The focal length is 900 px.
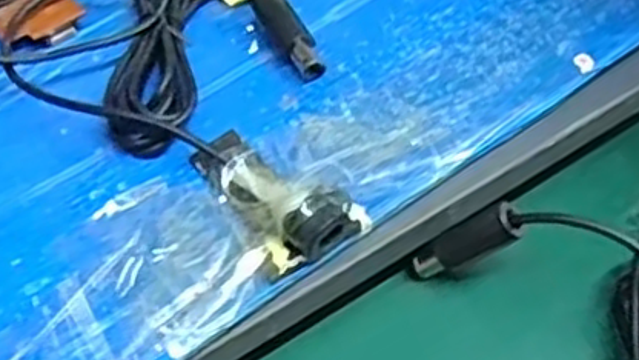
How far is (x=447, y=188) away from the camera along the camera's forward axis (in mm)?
310

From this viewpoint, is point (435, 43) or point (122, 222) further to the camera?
point (435, 43)

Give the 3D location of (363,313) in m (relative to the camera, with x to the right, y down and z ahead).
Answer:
(0.015, 0.047, 0.319)

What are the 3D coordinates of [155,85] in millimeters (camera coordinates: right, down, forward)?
(-59, -34, 322)

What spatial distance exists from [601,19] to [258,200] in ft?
0.507

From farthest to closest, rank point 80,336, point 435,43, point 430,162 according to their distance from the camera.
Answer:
1. point 435,43
2. point 430,162
3. point 80,336

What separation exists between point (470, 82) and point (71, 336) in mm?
167

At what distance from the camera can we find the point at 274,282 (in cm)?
28.4

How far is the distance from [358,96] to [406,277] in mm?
69

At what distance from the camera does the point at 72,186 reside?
0.314 m

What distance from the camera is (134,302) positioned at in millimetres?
282

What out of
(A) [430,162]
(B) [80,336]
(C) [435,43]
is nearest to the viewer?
(B) [80,336]

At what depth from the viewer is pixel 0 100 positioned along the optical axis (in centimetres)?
34.2

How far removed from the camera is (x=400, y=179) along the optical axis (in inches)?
11.82

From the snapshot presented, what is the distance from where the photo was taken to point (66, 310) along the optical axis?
281mm

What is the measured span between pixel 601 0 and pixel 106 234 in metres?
0.209

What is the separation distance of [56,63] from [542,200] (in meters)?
0.197

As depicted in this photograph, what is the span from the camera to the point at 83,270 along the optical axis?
0.950 feet

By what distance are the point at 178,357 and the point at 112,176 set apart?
0.078 m

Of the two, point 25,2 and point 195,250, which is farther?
point 25,2

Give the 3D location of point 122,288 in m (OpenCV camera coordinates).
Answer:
(-0.064, 0.035, 0.285)

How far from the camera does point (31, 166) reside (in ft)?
1.053

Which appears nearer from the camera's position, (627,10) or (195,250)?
(195,250)
